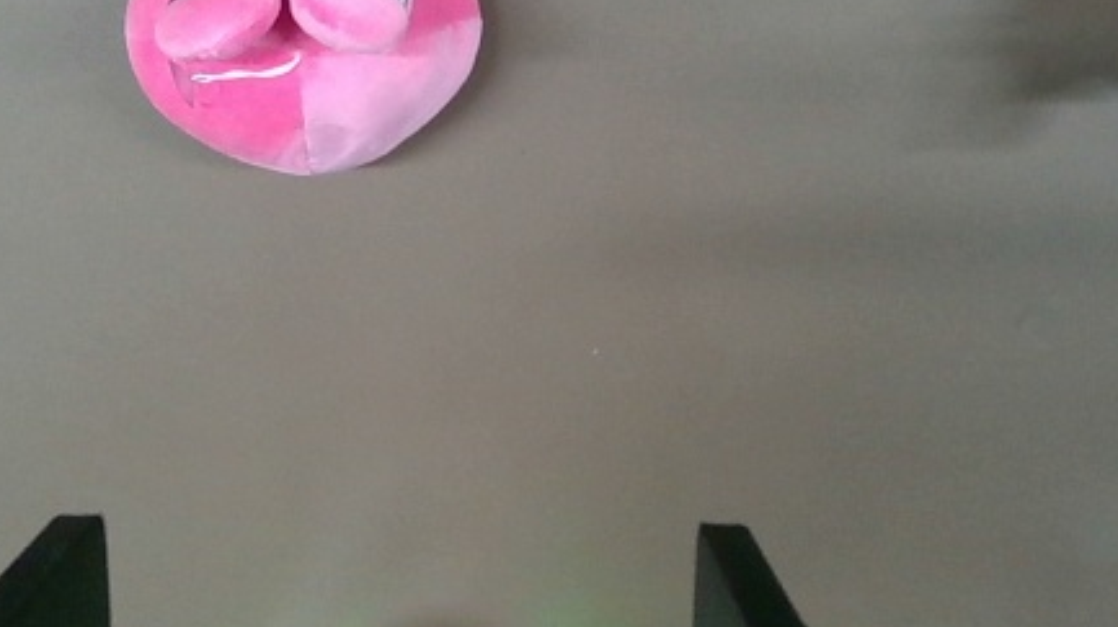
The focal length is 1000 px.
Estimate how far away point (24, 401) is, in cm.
68.8
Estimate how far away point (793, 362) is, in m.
0.650
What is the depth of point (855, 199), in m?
0.622
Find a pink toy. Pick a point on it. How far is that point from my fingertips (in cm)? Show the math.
Where the fingertips would meet: pixel (404, 585), depth ~ 16.4 cm
Pink toy: pixel (305, 29), depth ~ 45.1 cm
Forward = object depth - fingertip depth = 45.1 - 16.4 = 28.7 cm
Right of the fingertips ~ -6.2 cm
Down from the fingertips ~ -14.2 cm
Total distance = sqrt(forward**2 + right**2 + down**2) = sqrt(28.7**2 + (-6.2)**2 + (-14.2)**2) = 32.6 cm
